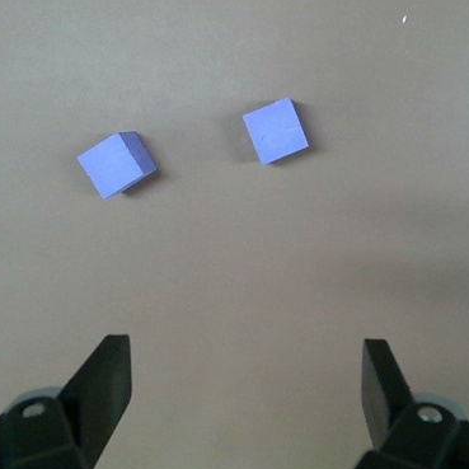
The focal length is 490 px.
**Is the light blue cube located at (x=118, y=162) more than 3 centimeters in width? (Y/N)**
Y

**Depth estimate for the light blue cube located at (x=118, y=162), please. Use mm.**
The depth is 584 millimeters.

